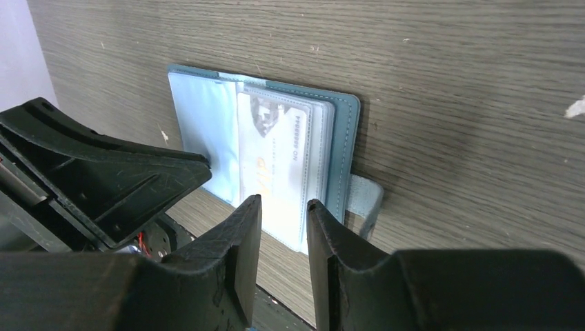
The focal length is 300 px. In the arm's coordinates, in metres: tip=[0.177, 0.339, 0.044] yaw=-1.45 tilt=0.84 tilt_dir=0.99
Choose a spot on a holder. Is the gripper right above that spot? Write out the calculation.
Holder: pixel (343, 138)
Going straight down, the gripper lands at: (312, 189)
Error right in the picture ≈ 0.015 m
Error up in the picture ≈ 0.032 m
Picture right, in the arm's axes = (cos(yaw), sin(yaw)) = (cos(-1.45), sin(-1.45)) = (0.121, -0.993)
Picture up, in the arm's axes = (-sin(yaw), cos(yaw)) = (0.993, 0.121)
Move = error right * picture right + error up * picture up = 0.015 * (0.121, -0.993) + 0.032 * (0.993, 0.121) = (0.034, -0.011) m
Goal = tip + move = (0.177, 0.339) + (0.034, -0.011) = (0.211, 0.328) m
Distance to move = sqrt(0.034^2 + (-0.011)^2) = 0.036 m
Lined up (within 0.02 m)? 0.036 >= 0.02, so no
